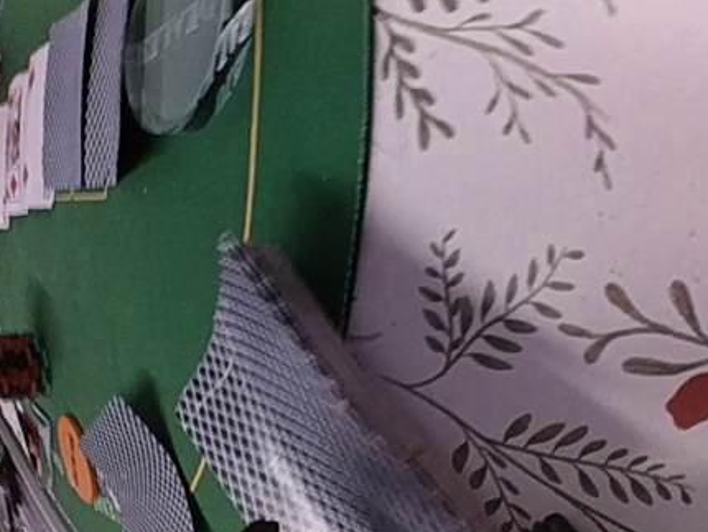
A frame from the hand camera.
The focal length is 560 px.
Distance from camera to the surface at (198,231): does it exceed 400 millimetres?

no

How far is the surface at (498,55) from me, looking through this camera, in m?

0.090 metres

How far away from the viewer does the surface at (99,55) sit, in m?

0.203 metres

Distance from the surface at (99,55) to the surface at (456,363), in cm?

19.0 centimetres

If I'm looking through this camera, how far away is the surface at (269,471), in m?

0.120 metres

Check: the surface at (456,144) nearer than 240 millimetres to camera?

yes

